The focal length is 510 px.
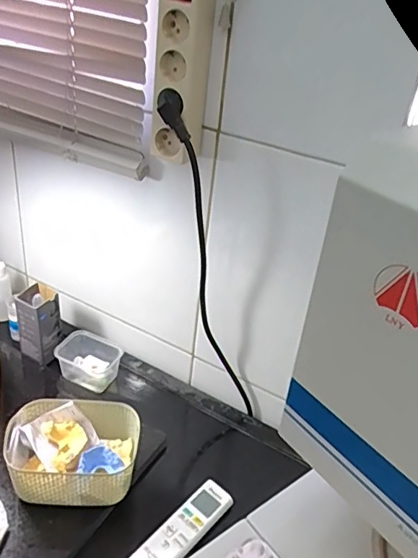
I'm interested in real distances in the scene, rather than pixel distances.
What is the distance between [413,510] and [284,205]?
1.449 feet

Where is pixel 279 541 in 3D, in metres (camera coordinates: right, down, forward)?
(0.065, 0.242, 0.487)

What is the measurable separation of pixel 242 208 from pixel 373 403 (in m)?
0.429

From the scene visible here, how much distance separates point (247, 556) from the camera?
45.3 cm

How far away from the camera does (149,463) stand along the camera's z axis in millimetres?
790

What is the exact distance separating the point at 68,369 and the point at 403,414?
693mm

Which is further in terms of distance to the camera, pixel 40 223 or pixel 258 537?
pixel 40 223

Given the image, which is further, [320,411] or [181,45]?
[181,45]

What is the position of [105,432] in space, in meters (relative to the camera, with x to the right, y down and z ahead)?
(-0.152, 0.224, 0.761)

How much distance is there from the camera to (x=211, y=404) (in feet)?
2.952

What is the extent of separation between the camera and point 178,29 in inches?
24.01

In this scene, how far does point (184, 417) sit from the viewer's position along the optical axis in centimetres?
94.6

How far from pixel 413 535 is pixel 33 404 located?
556 mm

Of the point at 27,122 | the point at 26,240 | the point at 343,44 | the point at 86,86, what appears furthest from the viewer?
the point at 26,240

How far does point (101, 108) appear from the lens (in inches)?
29.80

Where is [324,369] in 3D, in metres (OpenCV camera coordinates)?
(0.077, 0.060, 0.347)

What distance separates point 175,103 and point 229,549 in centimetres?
49.1

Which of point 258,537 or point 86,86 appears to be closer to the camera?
point 258,537

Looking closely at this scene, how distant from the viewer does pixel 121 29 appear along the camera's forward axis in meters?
0.780

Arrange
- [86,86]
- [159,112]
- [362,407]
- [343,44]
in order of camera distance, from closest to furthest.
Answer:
[362,407], [343,44], [159,112], [86,86]

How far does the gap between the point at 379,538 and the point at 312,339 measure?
0.221 meters

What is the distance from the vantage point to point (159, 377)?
0.956 meters

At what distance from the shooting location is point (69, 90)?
0.747 m
